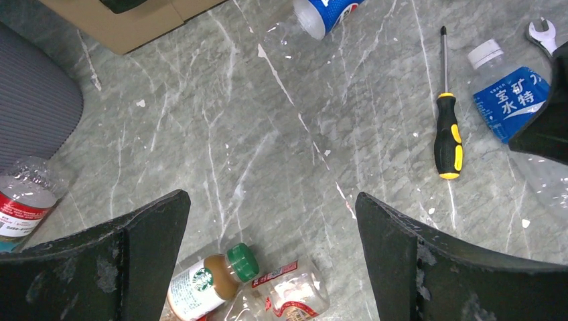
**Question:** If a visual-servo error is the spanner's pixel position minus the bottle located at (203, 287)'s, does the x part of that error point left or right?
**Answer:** Right

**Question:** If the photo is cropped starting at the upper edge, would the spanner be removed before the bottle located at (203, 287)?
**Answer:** Yes

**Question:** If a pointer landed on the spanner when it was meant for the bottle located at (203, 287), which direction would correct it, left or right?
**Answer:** Left

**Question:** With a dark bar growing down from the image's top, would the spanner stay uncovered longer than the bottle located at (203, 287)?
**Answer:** No

